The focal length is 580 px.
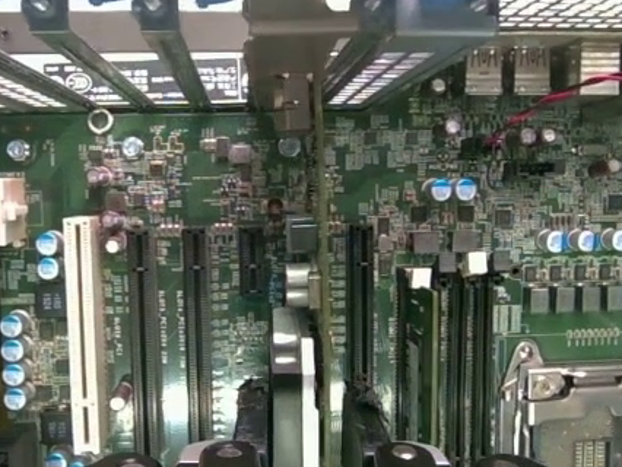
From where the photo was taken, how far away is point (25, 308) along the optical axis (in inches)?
8.20

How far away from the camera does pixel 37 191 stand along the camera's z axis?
0.207 metres

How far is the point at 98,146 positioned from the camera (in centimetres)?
20.8

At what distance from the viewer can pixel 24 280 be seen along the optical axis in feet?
0.681

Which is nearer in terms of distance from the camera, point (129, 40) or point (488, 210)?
point (129, 40)

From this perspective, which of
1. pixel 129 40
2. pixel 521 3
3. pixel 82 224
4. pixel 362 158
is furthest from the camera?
pixel 362 158

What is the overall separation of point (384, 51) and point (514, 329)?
0.485 ft

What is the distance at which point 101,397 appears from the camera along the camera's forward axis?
207 mm

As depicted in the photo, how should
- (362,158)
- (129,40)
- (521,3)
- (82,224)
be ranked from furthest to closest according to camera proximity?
1. (362,158)
2. (82,224)
3. (521,3)
4. (129,40)

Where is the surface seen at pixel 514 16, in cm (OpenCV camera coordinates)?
(6.0, -6.4, 17.0)

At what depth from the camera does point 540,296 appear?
22.8cm

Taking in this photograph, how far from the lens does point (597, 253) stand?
233 millimetres

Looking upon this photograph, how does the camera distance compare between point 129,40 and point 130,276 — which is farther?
point 130,276

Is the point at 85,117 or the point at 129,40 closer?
the point at 129,40

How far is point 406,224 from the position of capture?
223mm

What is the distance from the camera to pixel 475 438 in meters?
0.231

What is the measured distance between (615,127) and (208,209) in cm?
16.2

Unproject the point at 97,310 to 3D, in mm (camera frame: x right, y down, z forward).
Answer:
(-78, 28, 207)

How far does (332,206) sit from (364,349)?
56 millimetres

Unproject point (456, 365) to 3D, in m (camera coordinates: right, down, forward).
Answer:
(0.057, 0.052, 0.228)

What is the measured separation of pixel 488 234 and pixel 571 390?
7.1 cm

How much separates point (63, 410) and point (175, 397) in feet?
0.139

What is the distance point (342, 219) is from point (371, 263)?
2.0cm
